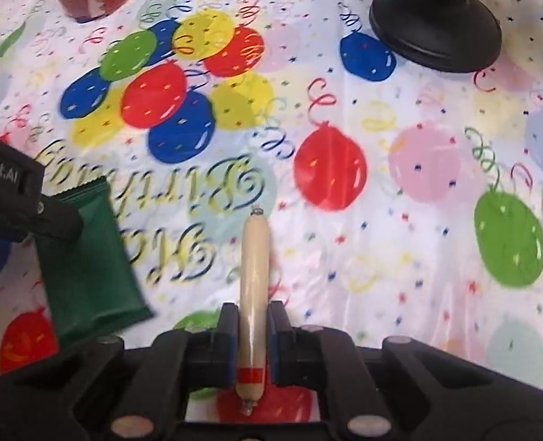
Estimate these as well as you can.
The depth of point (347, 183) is 198 millimetres.
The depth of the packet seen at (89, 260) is 191 millimetres.
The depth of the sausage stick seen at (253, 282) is 157 millimetres.
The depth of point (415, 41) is 226 millimetres.
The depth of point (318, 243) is 187 millimetres.
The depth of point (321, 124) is 215 millimetres.
